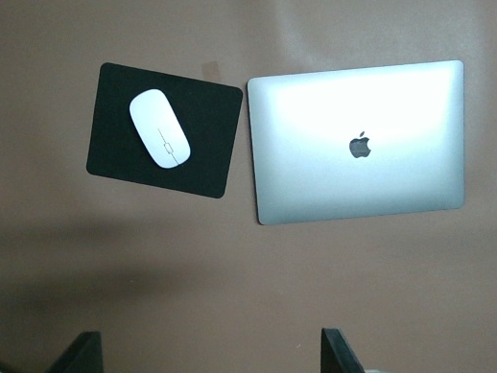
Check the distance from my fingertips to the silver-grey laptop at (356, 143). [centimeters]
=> Estimated at 43.1 cm.
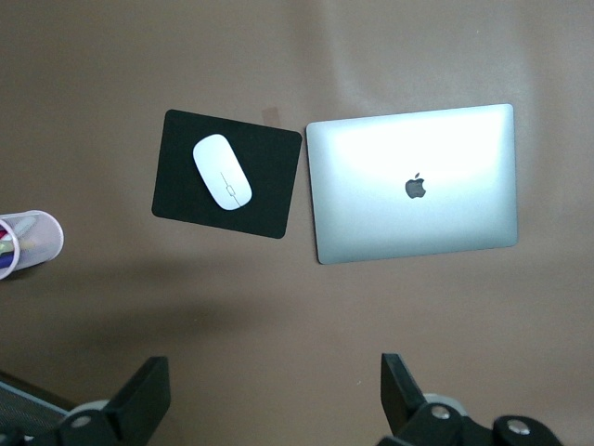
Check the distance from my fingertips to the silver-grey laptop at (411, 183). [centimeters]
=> Estimated at 42.6 cm.
